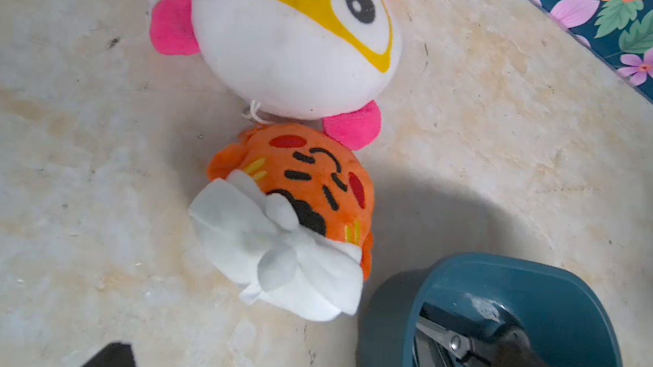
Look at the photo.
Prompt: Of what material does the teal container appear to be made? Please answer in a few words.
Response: Smooth, rigid plastic

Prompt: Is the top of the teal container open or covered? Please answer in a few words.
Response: Open, with no lid

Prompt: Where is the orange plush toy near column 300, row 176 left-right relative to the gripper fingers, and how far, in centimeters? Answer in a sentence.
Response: To be in line with the orange plush toy near column 300, row 176, the fingertips should slide 1.0 cm left.

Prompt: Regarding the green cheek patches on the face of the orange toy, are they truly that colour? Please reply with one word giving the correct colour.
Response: Red

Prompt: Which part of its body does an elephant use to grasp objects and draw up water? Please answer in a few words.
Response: Its trunk

